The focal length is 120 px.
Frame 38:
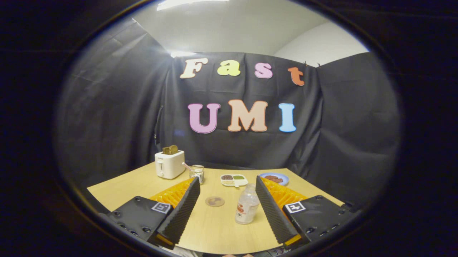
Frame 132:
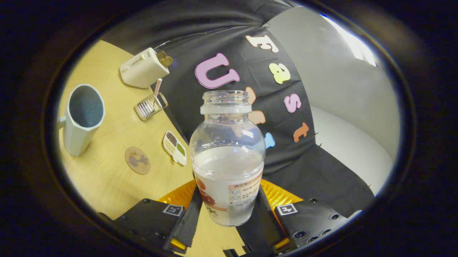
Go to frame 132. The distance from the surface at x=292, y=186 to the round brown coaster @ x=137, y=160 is 112.9 cm.
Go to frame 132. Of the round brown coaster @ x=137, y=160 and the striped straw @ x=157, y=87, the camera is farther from the striped straw.
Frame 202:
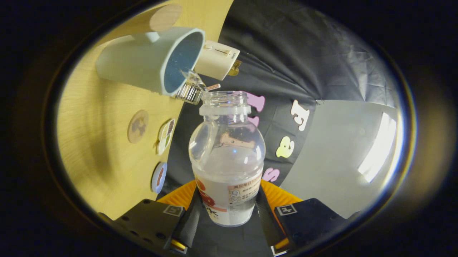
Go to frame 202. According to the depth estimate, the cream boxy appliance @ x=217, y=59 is 34.0 cm from the camera.
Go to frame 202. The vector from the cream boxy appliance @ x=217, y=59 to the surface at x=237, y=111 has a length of 38.5 cm.
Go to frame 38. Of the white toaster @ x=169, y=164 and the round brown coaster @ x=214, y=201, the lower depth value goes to the round brown coaster.
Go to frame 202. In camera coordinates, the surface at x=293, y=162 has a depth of 126.9 cm.
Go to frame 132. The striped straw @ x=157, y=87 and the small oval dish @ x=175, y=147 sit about 25.4 cm from each other.
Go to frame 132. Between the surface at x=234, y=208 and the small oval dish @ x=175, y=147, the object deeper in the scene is the small oval dish @ x=175, y=147.
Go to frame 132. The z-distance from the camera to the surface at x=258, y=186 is 10.2 cm.
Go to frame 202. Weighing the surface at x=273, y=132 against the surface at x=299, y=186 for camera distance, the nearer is the surface at x=273, y=132.
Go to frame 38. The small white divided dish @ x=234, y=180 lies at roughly 57.2 cm from the camera.
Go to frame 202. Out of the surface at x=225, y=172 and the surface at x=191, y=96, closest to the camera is the surface at x=225, y=172.
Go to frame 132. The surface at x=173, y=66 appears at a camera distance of 63.5 cm.
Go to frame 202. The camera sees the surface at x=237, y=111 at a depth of 8.4 cm.
